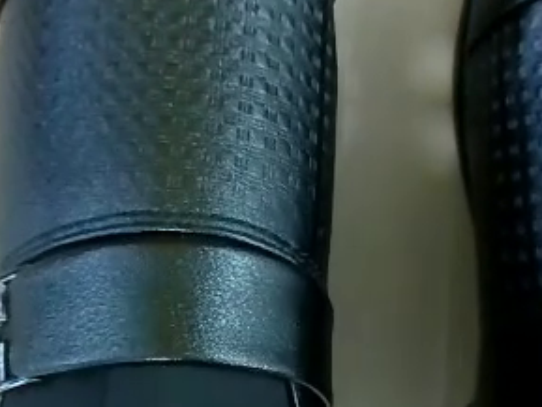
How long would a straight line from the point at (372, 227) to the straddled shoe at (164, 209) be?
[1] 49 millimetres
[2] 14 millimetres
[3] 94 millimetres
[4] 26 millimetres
[3] 94 millimetres
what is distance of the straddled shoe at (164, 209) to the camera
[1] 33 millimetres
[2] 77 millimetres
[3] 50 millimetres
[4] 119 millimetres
[4] 119 millimetres
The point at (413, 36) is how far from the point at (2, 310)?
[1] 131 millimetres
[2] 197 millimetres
[1] 131 millimetres
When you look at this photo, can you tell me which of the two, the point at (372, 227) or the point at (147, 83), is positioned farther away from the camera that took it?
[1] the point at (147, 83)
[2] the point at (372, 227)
[2] the point at (372, 227)
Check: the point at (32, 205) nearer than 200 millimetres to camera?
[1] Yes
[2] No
[1] Yes
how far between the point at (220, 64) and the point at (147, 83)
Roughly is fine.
14 millimetres
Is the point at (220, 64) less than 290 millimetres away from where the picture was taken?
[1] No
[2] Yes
[2] Yes
